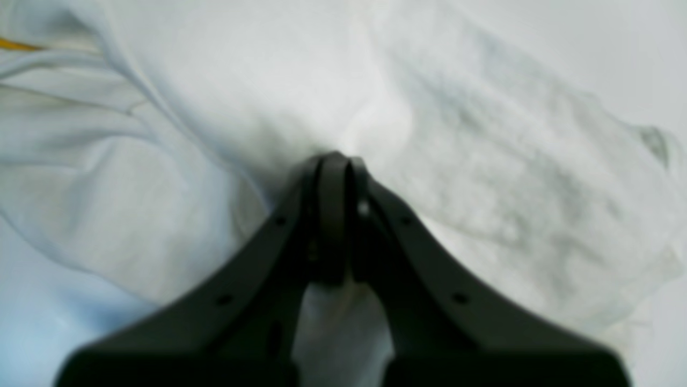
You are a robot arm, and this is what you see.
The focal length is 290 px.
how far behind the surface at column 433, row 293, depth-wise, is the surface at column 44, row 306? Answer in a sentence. Measured from the camera, the surface at column 44, row 306 sits behind the surface at column 433, row 293 by 6.9 cm.
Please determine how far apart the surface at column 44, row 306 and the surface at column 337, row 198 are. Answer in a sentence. Measured in 3D, the distance from the surface at column 44, row 306 to the surface at column 337, row 198 is 14.5 cm.
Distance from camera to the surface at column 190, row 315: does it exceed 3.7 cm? Yes
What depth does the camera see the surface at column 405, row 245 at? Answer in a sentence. From the look of it, the surface at column 405, row 245 is 7.4 cm from the camera.
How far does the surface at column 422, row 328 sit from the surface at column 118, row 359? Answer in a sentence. The vector from the surface at column 118, row 359 to the surface at column 422, row 328 has a length of 5.6 cm.
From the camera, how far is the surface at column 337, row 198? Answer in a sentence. Along the camera's viewing axis, the surface at column 337, row 198 is 9.3 cm out.
